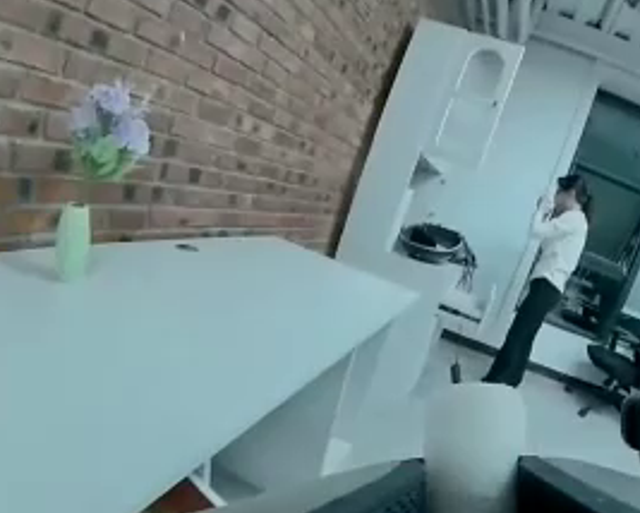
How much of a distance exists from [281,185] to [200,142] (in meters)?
0.43

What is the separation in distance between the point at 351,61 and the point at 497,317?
219.1 cm

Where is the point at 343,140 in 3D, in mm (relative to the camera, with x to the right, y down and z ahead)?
(90, -522, 1633)

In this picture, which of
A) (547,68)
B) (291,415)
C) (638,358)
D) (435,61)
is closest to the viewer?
(291,415)

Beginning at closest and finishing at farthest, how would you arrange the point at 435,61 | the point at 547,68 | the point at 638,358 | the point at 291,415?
the point at 291,415 → the point at 435,61 → the point at 638,358 → the point at 547,68

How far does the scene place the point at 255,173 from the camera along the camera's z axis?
4.046ft

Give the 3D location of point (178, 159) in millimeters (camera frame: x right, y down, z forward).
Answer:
(-364, -242, 957)

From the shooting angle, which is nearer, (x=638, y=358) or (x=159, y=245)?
(x=159, y=245)

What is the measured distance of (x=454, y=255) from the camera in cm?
183.6

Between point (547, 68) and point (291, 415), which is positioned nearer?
point (291, 415)

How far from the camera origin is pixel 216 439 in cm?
36.6

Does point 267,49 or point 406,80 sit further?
point 406,80

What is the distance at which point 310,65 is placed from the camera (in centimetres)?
122.5

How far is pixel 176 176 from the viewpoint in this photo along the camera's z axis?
969 mm

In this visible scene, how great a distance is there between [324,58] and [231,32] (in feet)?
1.50

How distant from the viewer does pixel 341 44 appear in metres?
1.31

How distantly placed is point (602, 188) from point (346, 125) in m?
2.36

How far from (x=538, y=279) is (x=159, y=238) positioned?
74.79 inches

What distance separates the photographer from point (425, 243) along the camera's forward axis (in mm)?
1767

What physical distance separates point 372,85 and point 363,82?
9.5cm

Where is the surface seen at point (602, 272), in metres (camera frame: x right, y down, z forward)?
(2.381, 0.097, 2.432)

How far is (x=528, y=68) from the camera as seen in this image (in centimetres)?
236.3

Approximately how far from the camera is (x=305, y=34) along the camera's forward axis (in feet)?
3.71
